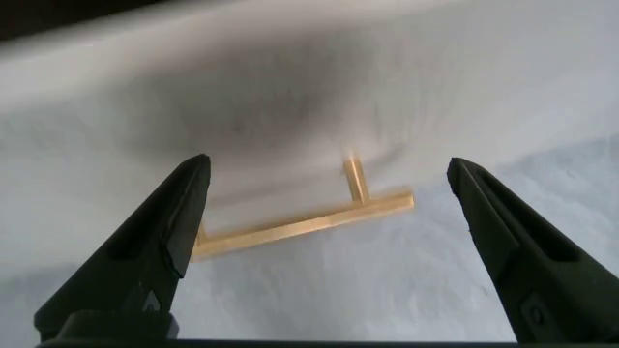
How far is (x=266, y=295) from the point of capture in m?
0.630

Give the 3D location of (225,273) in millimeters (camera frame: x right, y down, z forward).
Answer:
(-169, 207, 651)

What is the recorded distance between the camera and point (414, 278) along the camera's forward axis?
609 millimetres

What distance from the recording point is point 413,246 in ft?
2.055

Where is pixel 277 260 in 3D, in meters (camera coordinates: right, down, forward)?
(-0.063, 0.180, 0.647)

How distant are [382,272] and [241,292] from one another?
28.6 centimetres

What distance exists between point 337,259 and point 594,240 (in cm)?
49.1

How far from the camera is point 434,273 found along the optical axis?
60.8 cm

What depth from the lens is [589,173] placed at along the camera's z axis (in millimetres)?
631

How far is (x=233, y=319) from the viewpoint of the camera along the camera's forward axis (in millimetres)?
623

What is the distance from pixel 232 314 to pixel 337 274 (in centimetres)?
22.3

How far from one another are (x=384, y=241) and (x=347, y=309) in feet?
0.496

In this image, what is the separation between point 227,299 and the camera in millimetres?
636

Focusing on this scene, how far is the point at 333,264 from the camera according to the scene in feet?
2.077
